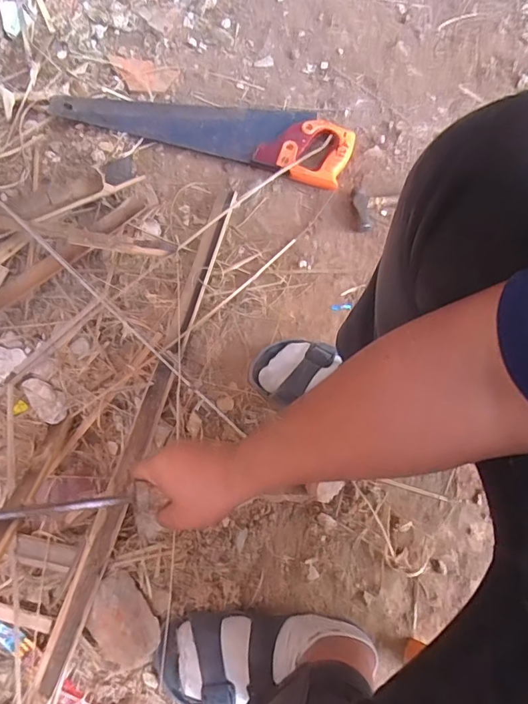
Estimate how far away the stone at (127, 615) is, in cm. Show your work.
Edge pixels: (102, 580), (150, 660)
Actual span ≈ 11.0 cm
Apparent span = √((150 − 102)² + (660 − 580)²) = 93 px
Focal length ≈ 460 px
Depth = focal length × actual span ÷ apparent span = 460 × 11.0 ÷ 93 = 54.4 cm
